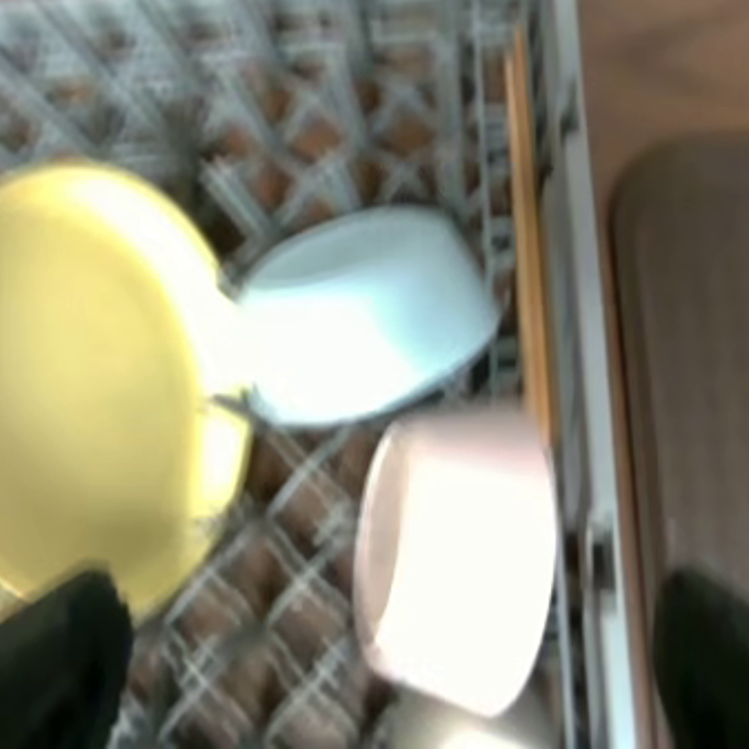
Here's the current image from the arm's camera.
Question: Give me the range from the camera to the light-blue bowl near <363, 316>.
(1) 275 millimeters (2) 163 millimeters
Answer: 1

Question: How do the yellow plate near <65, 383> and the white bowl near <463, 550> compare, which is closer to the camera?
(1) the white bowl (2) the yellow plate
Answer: 1

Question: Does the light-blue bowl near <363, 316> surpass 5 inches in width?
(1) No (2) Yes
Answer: 1

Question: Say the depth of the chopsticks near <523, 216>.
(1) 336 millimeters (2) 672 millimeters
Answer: 1

